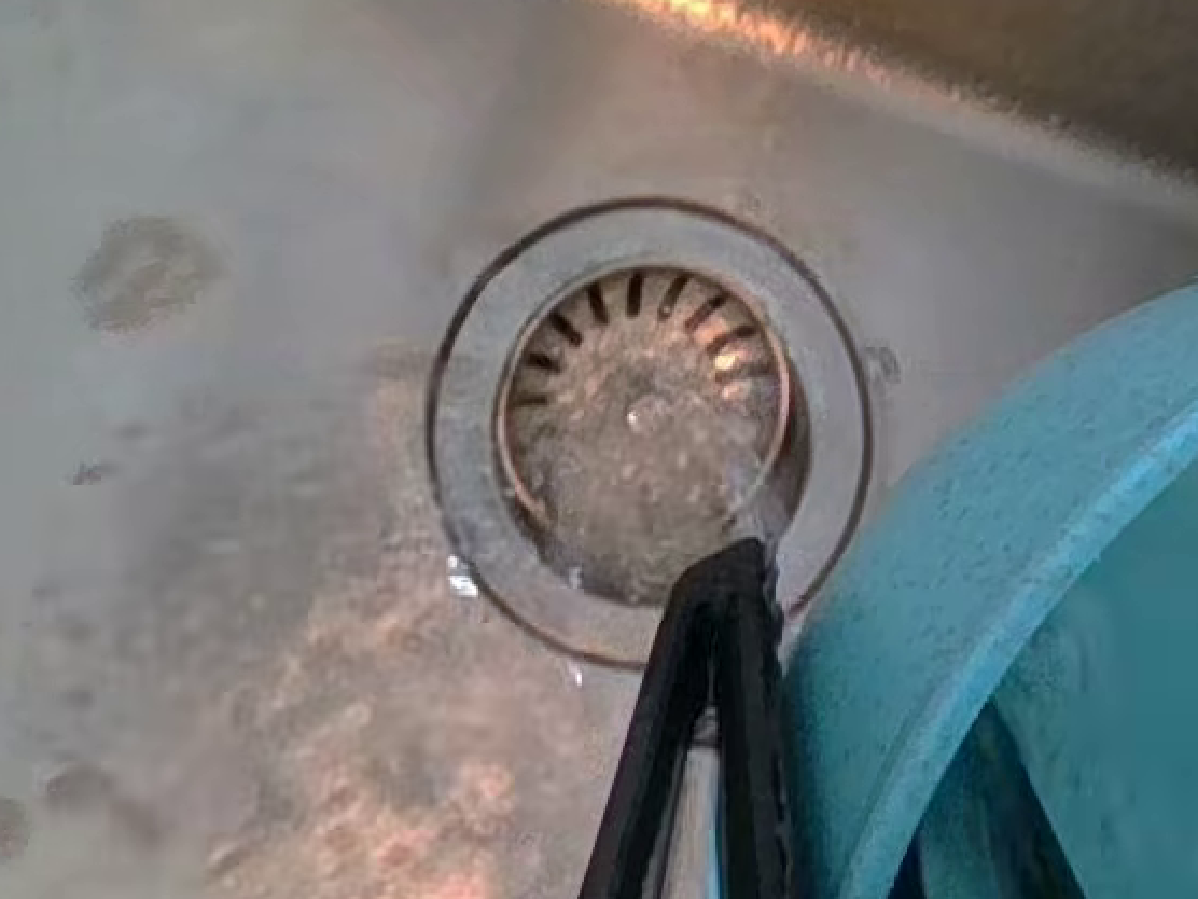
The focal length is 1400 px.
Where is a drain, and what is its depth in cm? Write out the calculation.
Position in the image: (647, 384)
Opposite edges: (438, 493), (851, 355)
Apparent size = √((851 - 438)² + (493 - 355)²) = 435 px
Real size ≈ 10.9 cm
Distance = focal length · real size / apparent size = 1400 · 10.9 / 435 = 35.1 cm
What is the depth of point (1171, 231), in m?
0.373
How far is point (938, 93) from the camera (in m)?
0.346
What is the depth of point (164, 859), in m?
0.313
